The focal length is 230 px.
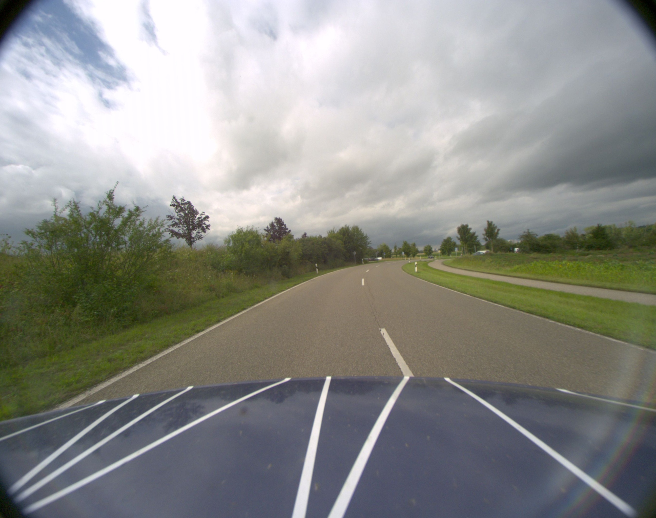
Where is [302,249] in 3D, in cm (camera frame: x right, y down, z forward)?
(-324, -149, 2810)

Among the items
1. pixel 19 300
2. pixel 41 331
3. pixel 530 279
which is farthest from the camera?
pixel 530 279

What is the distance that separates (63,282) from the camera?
5.66 meters

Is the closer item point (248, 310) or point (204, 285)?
point (248, 310)

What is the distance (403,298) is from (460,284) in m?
6.45

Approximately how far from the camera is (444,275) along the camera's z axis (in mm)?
19347

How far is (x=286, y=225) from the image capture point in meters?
39.4

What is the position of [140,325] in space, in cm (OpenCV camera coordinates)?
(-498, 168, 608)

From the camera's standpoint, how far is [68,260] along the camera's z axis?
18.6 feet

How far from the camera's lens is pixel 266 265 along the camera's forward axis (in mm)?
18630

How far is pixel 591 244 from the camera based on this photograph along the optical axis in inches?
1971

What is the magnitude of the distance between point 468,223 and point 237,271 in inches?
1846

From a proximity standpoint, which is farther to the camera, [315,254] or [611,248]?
[611,248]

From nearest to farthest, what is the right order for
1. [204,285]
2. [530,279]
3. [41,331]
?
[41,331] < [204,285] < [530,279]

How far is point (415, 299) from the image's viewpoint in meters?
9.06

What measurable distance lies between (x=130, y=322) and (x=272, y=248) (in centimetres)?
1311

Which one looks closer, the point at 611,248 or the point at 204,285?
the point at 204,285

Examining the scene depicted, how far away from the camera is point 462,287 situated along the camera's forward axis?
1162 centimetres

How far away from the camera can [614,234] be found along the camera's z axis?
52.1m

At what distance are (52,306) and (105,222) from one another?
2.42 meters

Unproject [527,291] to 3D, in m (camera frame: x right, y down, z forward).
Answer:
(8.79, 1.33, 10.25)

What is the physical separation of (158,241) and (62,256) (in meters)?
2.39

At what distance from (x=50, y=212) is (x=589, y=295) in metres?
18.1
